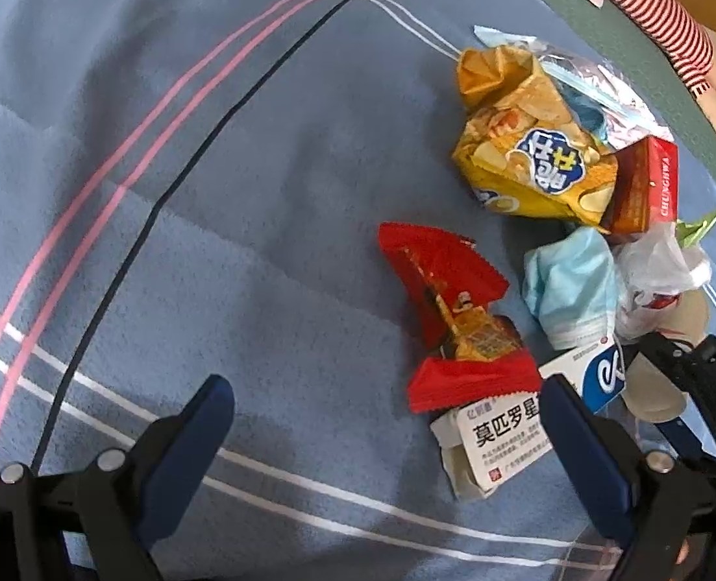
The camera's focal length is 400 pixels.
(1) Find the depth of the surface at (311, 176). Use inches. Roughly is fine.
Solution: Somewhere near 7 in.
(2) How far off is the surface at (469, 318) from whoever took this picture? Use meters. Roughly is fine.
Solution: Roughly 0.17 m from the viewpoint.
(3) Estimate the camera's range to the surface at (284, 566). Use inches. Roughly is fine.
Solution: 5 in from the camera.
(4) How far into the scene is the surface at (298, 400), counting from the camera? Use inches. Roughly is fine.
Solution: It's roughly 6 in from the lens.
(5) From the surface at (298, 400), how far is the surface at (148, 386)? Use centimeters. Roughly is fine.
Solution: About 6 cm, straight-line.
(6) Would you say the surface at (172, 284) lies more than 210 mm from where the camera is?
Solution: nope
